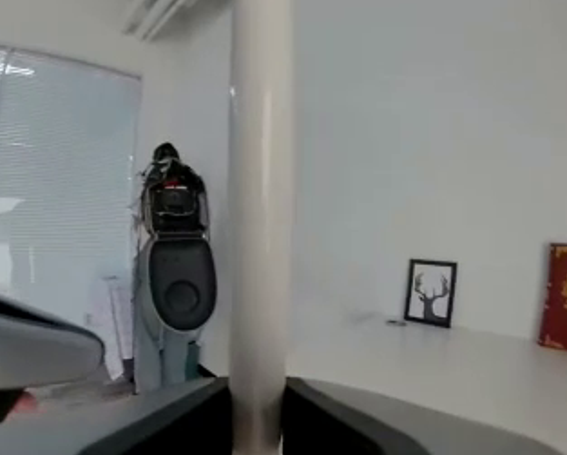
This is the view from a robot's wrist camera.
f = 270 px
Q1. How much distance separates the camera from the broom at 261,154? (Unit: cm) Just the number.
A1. 8.7

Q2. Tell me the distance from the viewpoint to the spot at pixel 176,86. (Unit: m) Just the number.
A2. 2.083

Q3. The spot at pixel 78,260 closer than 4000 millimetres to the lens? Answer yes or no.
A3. yes

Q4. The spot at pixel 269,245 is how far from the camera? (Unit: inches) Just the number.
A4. 3.5

